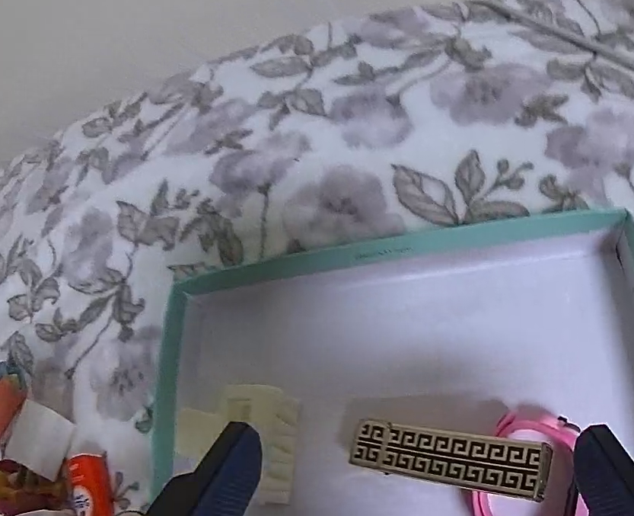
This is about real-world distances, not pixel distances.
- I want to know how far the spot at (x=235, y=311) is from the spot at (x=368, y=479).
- 0.115m
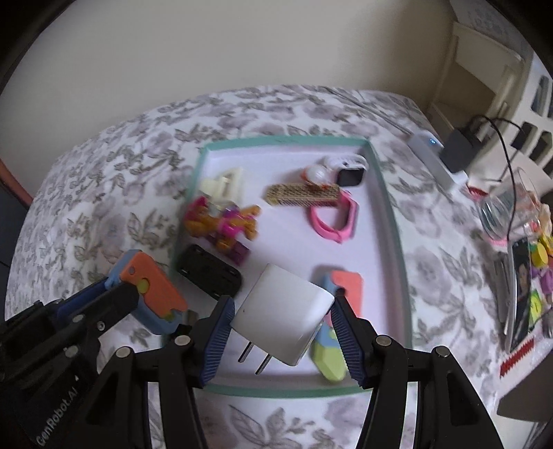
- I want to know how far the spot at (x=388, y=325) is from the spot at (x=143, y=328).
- 0.267m
